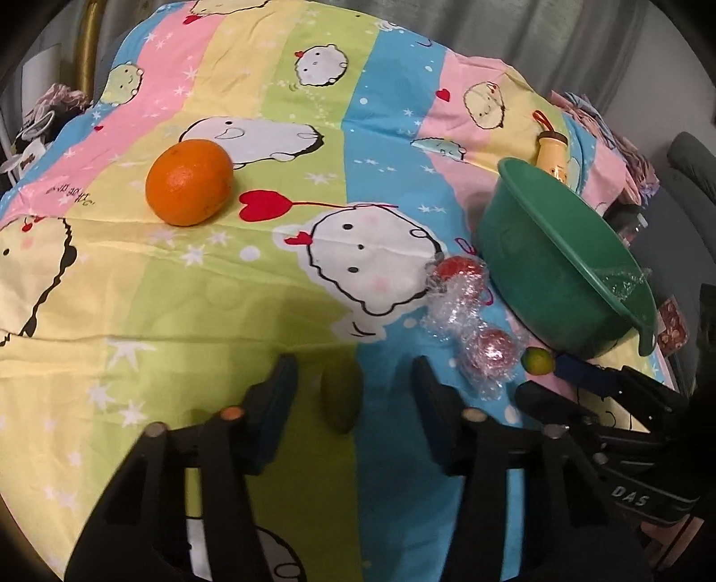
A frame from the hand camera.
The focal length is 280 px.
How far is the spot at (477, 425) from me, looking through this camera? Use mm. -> 70 millimetres
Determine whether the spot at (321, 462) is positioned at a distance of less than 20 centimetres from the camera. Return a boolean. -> True
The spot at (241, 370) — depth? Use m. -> 0.110 metres
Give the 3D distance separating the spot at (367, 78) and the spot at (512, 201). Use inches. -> 12.6 inches
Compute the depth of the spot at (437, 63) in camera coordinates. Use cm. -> 32.4 centimetres
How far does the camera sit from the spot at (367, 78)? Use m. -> 0.321 metres
